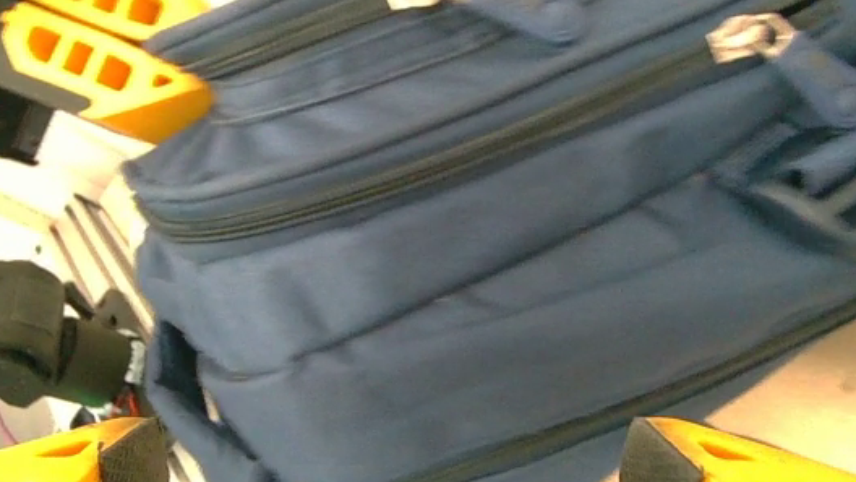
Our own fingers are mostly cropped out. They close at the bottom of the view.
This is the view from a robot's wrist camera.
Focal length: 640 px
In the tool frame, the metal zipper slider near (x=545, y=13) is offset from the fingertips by 3.4 cm to the right, 5.1 cm up and 8.6 cm forward.
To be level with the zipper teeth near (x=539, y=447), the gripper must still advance 6.1 cm.
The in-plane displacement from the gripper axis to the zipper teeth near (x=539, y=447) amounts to 3.9 cm to the right and 6.0 cm down.
